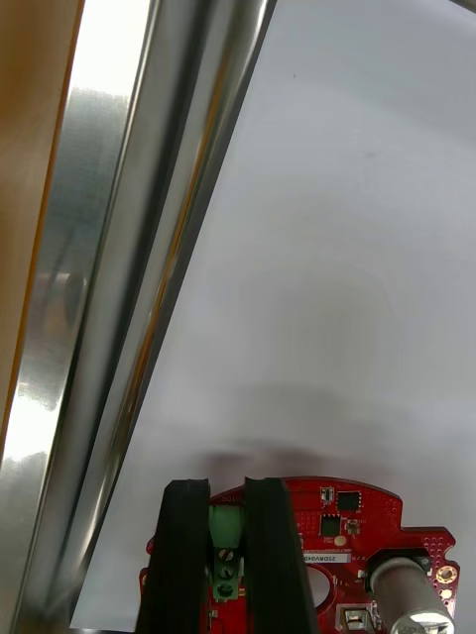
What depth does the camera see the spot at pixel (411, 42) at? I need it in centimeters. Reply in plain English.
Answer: Close to 9.0 centimetres.
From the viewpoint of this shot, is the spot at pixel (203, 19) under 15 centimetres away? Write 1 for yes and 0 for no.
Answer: 1
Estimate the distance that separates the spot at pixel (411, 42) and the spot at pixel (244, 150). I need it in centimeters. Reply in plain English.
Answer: Roughly 4.6 centimetres in a straight line.
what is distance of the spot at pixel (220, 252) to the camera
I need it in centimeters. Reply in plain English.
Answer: The depth is 10.2 centimetres.
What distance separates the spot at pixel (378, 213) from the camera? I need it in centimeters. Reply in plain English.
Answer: The spot at pixel (378, 213) sits about 10.1 centimetres away.
